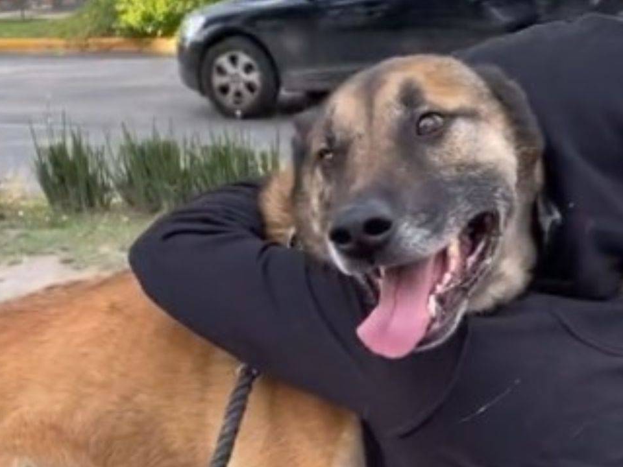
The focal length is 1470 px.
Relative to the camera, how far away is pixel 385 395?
84.8 inches

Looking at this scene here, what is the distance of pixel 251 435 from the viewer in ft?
7.92

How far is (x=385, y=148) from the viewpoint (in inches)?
87.0

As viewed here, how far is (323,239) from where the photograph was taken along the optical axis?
2266 millimetres

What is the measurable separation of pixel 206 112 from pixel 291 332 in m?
11.4

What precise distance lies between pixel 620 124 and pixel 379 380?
521 millimetres

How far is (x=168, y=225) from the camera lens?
96.6 inches

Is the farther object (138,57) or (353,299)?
(138,57)

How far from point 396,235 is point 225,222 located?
0.53m

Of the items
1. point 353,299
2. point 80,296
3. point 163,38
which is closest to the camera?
point 353,299

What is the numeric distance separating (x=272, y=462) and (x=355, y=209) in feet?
1.77

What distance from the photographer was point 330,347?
2.20 m

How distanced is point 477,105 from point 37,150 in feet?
24.1

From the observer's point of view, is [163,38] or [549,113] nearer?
[549,113]

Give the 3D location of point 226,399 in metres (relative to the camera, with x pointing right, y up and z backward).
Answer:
(-0.14, -0.28, -2.45)

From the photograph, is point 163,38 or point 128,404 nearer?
point 128,404

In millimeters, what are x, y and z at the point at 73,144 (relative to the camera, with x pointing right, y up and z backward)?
(-1394, 523, -8642)

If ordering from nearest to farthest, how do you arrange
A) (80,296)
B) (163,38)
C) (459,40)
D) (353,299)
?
(353,299), (80,296), (459,40), (163,38)

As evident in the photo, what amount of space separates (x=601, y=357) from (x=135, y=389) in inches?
31.1

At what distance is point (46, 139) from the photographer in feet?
36.9

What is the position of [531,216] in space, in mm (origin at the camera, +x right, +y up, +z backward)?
(340, 26, -2268)

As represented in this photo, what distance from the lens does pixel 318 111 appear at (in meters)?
2.41

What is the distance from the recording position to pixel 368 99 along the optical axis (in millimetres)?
2267
